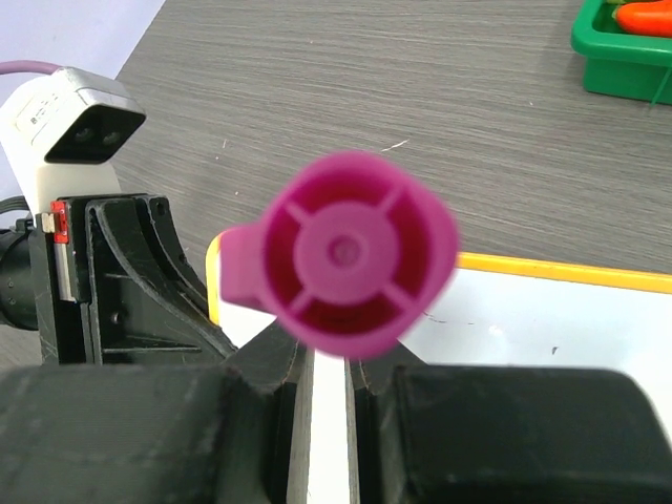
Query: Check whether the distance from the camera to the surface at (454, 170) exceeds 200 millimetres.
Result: yes
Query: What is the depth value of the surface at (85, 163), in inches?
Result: 8.4 inches
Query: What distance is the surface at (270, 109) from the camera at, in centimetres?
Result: 42.6 centimetres
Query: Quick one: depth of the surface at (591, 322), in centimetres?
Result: 15.0 centimetres
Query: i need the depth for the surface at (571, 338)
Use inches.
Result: 6.0 inches
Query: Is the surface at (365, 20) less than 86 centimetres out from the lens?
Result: yes
